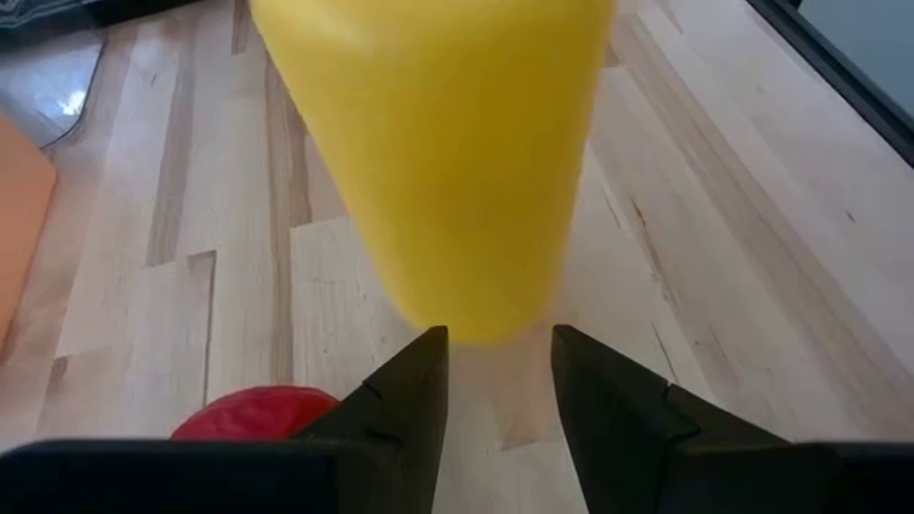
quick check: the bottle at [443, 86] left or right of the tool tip left
